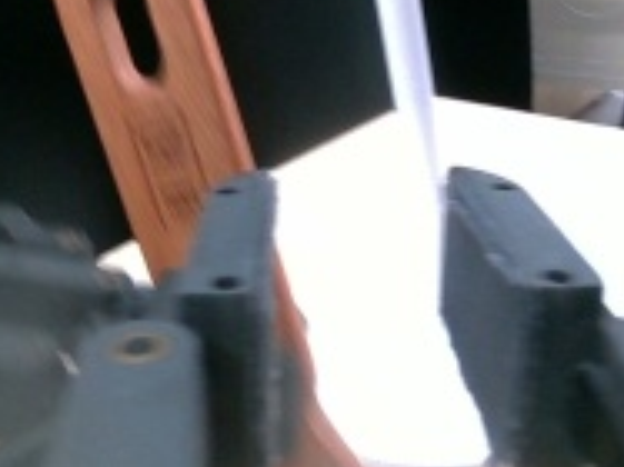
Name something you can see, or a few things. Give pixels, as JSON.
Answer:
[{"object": "wooden spatula", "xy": [165, 145]}]

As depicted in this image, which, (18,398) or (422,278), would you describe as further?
(422,278)

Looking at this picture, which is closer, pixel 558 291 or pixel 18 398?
pixel 558 291

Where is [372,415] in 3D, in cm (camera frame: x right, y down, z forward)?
(2.9, 8.6, 35.4)

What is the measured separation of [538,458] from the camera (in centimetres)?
8.4

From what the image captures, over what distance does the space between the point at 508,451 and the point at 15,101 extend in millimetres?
840

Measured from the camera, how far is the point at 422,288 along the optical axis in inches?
17.08

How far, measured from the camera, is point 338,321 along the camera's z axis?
426 millimetres

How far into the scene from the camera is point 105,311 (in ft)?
0.529

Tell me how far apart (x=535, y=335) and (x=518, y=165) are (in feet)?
1.683

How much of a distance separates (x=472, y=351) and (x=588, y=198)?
445mm

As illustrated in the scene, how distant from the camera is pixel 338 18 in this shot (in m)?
1.105

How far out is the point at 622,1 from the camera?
1.500 m

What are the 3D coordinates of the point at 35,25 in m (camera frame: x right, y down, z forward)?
(-0.320, -0.241, 0.815)

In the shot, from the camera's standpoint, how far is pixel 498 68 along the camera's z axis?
58.11 inches

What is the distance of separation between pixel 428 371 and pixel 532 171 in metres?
0.240

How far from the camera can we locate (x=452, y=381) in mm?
361
